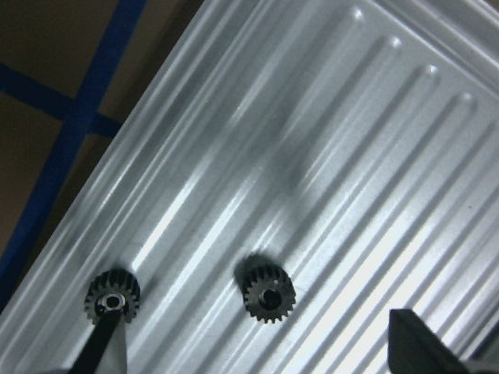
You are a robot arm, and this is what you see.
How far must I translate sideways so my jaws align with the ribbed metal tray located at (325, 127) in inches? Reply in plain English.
The side offset from the fingertips to the ribbed metal tray works out to 1.2 inches right.
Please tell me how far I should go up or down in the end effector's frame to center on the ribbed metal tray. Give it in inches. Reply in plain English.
To line the gripper up with the ribbed metal tray in its own frame, it must move 2.8 inches up.
